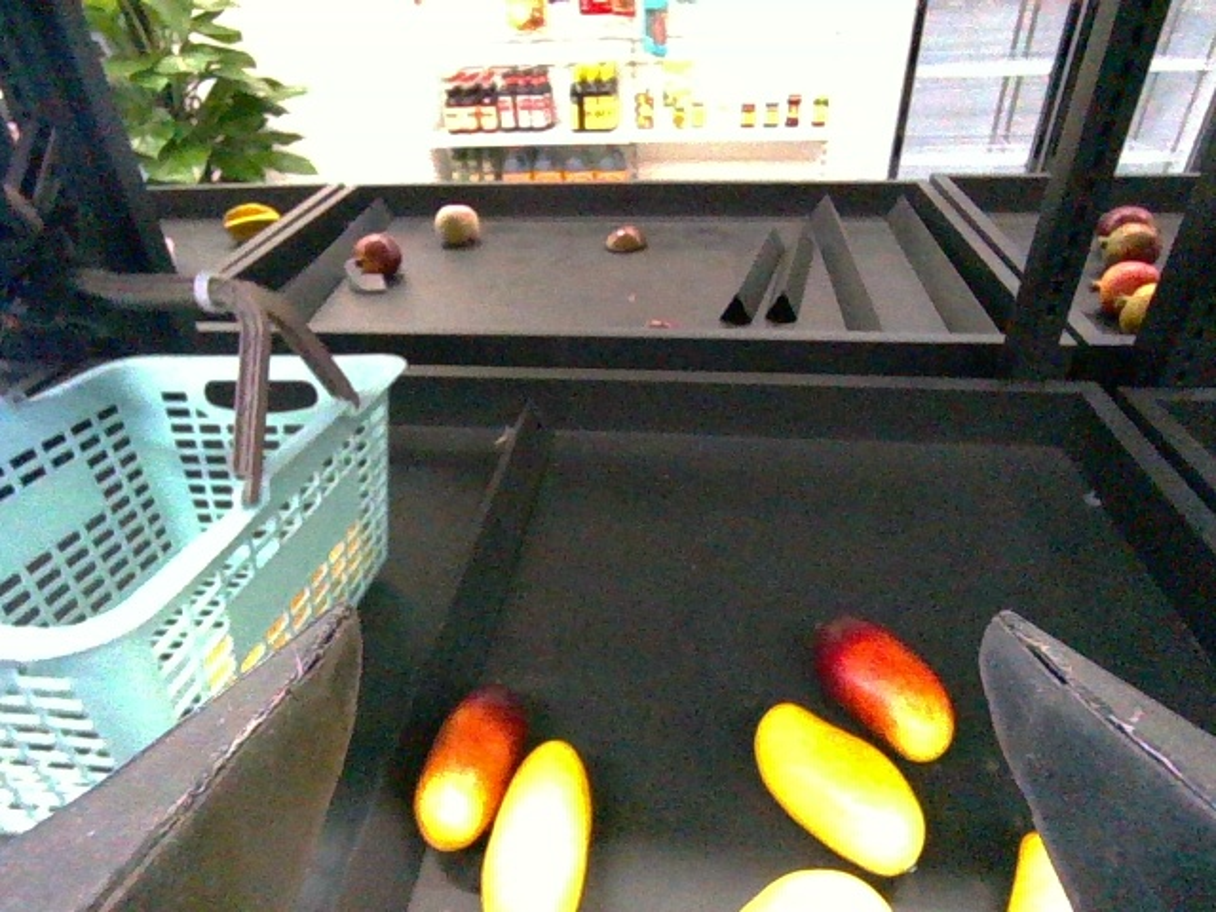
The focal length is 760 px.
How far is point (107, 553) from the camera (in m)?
0.62
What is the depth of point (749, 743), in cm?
54.6
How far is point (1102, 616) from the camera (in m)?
0.64
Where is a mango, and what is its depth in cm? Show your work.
Position in the image: (829, 778)
Opposite edges: (808, 829), (873, 745)
Size in the image = sqrt((873 - 808)^2 + (829 - 745)^2) = 106 px
Real size: about 6.7 cm
Distance = focal length * real size / size in the image = 760 * 6.7 / 106 = 48.0 cm
